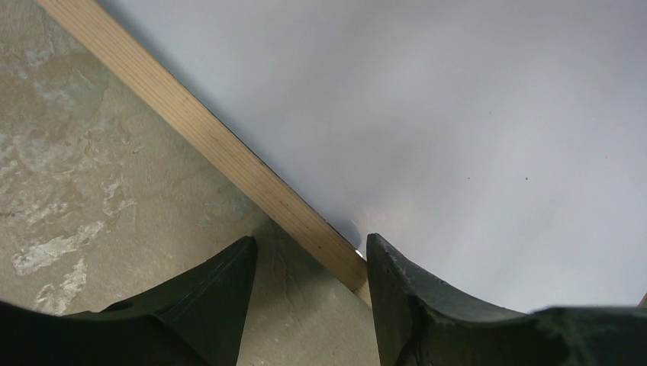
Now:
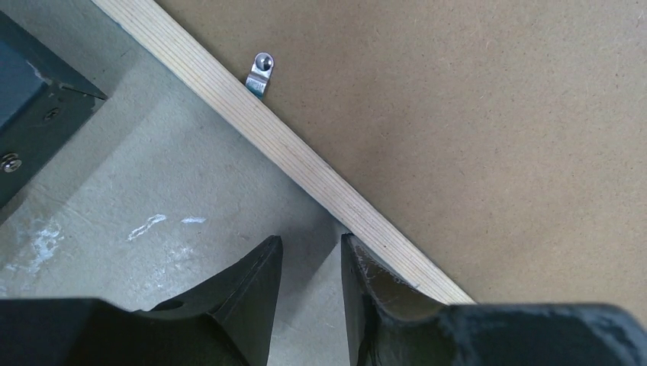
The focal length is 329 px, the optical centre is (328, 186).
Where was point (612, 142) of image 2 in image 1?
out of view
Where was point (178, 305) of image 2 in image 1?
on the gripper
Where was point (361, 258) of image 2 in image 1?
on the gripper
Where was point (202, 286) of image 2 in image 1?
on the gripper
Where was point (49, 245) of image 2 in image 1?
out of view
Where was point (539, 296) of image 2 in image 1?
out of view
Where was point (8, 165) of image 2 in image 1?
out of view
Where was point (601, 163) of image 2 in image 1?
out of view
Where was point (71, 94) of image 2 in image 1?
out of view
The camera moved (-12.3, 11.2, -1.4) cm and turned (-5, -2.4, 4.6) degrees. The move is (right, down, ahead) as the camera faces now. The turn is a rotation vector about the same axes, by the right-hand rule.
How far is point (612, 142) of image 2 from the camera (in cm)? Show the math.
Match in image 1: out of view, so can't triangulate
Depth ≈ 17.1 cm
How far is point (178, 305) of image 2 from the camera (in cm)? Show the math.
Match in image 1: it moves with the camera, so can't triangulate
Depth ≈ 7.1 cm
